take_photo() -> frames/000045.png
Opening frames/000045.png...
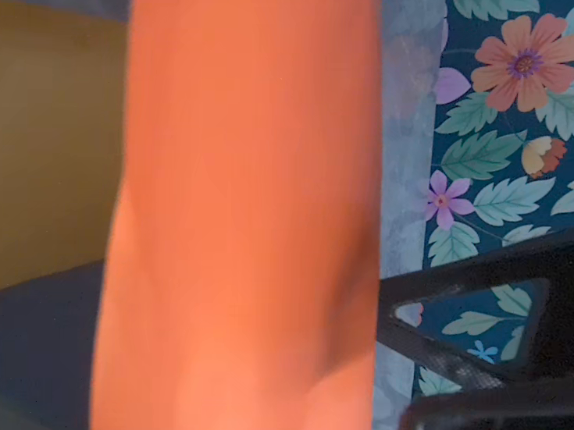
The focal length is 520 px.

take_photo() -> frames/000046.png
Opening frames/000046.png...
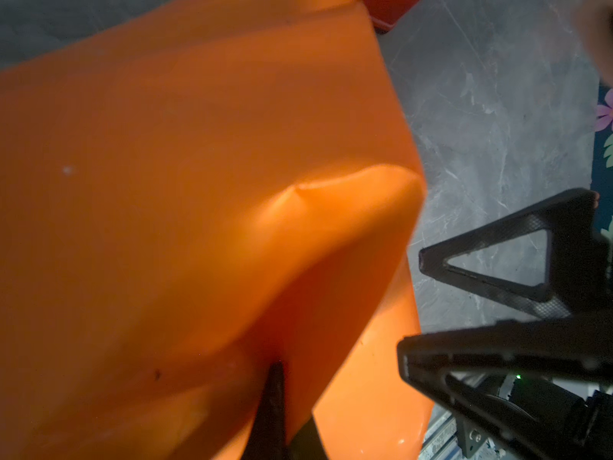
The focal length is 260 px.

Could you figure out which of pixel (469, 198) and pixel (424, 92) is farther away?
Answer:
Pixel (469, 198).
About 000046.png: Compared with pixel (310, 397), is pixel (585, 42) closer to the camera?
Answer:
no
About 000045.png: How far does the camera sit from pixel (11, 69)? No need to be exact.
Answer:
About 0.11 m.
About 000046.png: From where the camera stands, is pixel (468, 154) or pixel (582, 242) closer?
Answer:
Closer: pixel (582, 242)
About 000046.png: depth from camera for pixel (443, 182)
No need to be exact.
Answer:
It's roughly 0.24 m from the lens.
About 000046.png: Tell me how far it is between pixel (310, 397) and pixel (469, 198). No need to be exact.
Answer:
I'd say 0.26 m.
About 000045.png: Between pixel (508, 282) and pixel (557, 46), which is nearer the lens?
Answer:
Pixel (508, 282) is in front.
